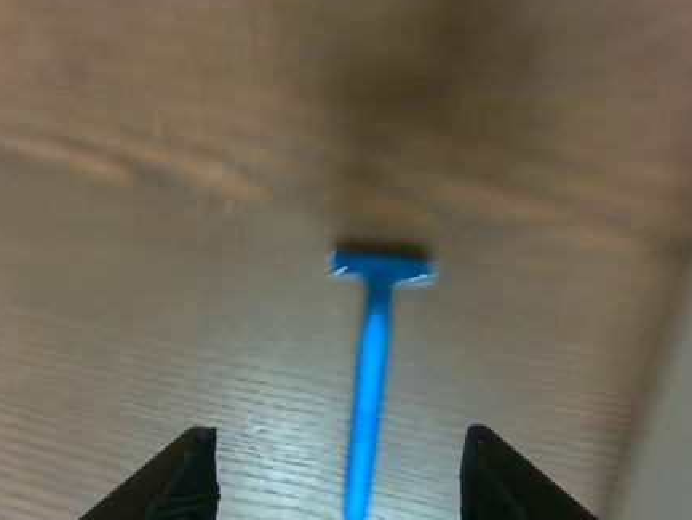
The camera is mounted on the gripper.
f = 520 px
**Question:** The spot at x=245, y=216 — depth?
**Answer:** 8.6 in.

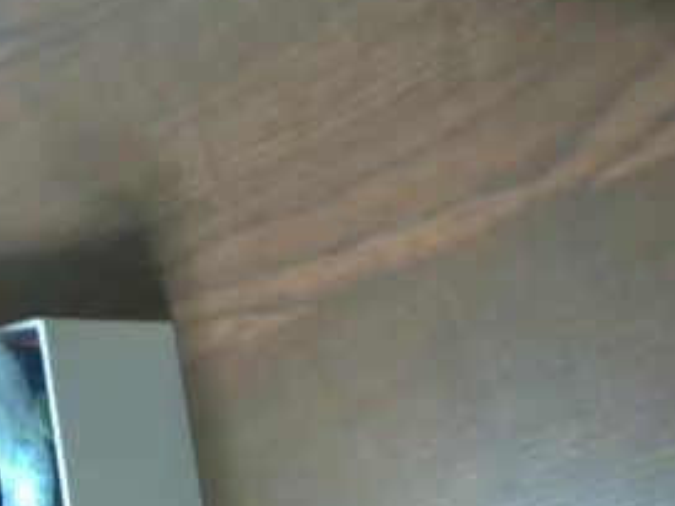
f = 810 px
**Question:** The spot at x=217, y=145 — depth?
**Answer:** 16.3 in.

